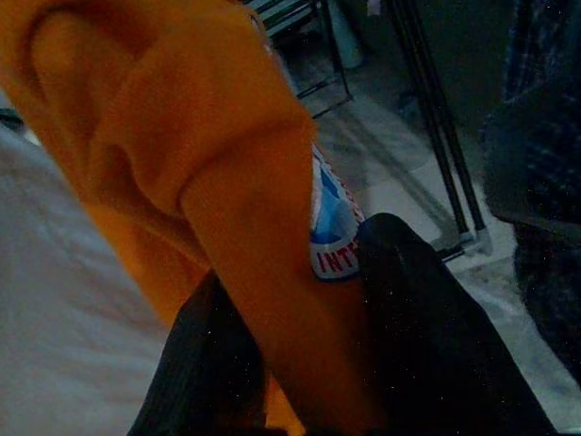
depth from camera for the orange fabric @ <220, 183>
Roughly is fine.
The depth of the orange fabric @ <220, 183> is 7cm.
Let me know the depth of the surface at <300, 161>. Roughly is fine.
The surface at <300, 161> has a depth from the camera of 8cm.
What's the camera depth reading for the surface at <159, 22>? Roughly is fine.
Seen from the camera, the surface at <159, 22> lies at a depth of 7cm.
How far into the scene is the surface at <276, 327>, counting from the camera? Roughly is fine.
The camera depth at the surface at <276, 327> is 7cm.
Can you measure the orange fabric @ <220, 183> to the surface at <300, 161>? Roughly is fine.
Between the orange fabric @ <220, 183> and the surface at <300, 161>, the distance is 2cm.
